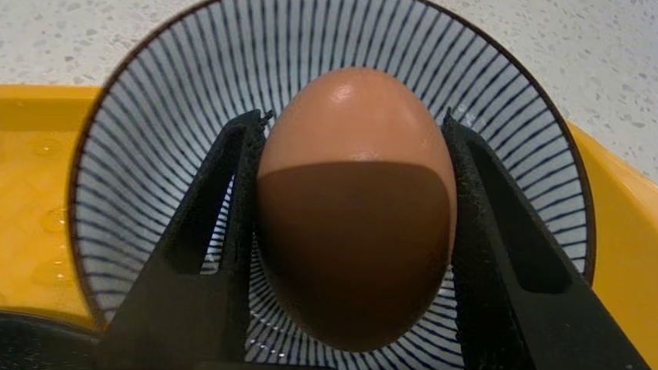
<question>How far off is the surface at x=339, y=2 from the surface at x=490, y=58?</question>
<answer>Approximately 4.1 centimetres</answer>
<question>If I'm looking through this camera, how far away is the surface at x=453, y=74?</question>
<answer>Approximately 13.5 centimetres</answer>
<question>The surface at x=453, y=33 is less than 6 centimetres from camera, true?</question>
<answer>Nope</answer>
